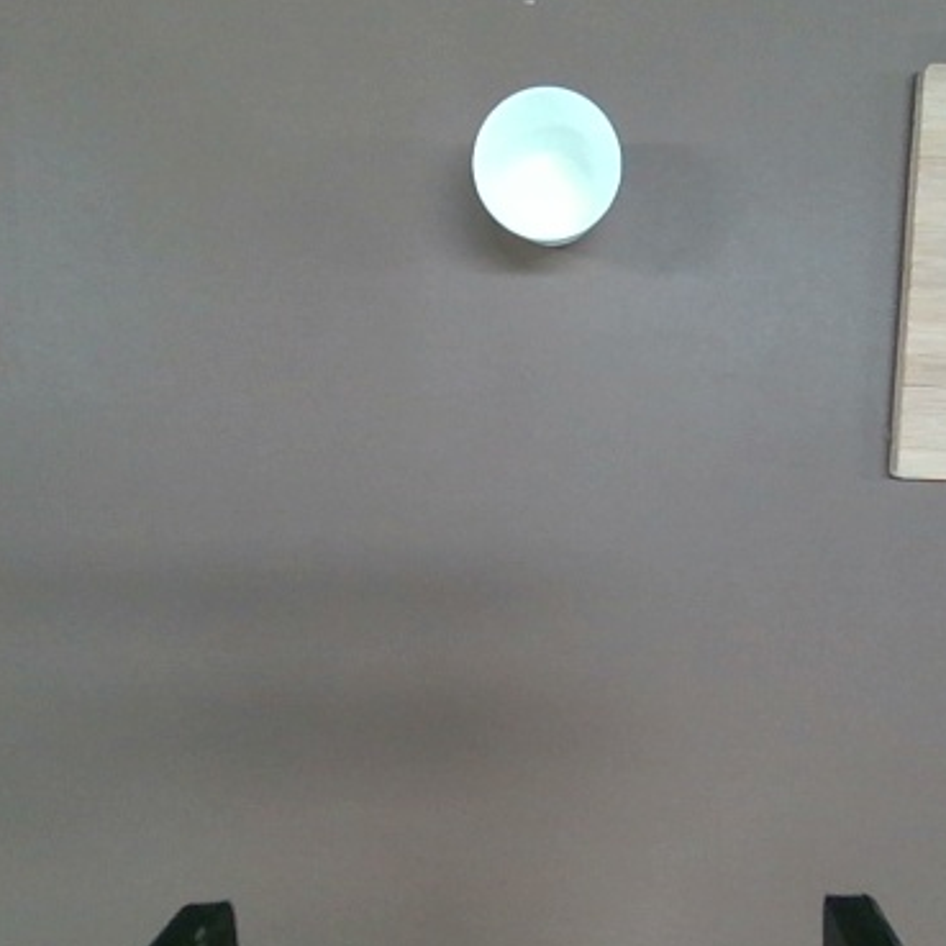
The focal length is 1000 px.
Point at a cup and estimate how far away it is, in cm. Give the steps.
Location: (547, 165)
Edge pixels: (492, 109), (599, 216)
Apparent size = sqrt((599 - 492)^2 + (216 - 109)^2) = 151 px
Physical size ≈ 7.6 cm
Depth = focal length * physical size / apparent size = 1000 * 7.6 / 151 = 50.3 cm
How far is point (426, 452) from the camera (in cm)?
60.8
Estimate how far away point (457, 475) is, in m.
0.610
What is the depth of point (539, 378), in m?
0.602
